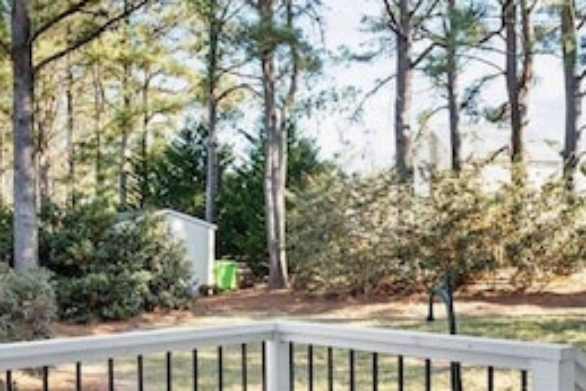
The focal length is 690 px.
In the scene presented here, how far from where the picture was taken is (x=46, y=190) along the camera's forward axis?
21.8 m

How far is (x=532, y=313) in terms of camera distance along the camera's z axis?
10125 millimetres

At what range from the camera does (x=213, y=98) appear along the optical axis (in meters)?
16.8

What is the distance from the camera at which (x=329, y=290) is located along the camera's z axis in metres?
12.6

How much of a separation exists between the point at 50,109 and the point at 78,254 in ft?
39.2

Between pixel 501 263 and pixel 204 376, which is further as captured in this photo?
pixel 501 263

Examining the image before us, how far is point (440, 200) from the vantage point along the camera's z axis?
11.7 metres

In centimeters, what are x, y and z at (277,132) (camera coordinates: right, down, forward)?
(-38, -137, 1546)

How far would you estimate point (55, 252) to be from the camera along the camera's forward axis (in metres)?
10.8

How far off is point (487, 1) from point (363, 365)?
757cm

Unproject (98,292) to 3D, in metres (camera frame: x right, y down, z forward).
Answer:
(-3.06, 1.53, 10.56)

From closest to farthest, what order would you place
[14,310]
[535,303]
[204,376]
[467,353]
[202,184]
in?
[467,353], [14,310], [204,376], [535,303], [202,184]

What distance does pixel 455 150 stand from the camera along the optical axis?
14.1m

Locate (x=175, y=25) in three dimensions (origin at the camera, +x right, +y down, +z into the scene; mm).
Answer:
(-2753, -3880, 16202)

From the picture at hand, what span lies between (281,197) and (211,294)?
2622 millimetres

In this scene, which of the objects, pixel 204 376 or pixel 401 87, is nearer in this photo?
pixel 204 376

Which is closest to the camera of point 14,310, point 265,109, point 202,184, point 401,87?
point 14,310

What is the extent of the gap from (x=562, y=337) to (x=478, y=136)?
8.66 meters

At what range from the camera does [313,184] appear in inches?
542

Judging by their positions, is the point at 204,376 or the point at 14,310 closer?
the point at 14,310

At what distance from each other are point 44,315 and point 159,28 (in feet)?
37.2

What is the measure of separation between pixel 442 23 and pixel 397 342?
11445 millimetres

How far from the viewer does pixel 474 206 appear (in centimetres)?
1146
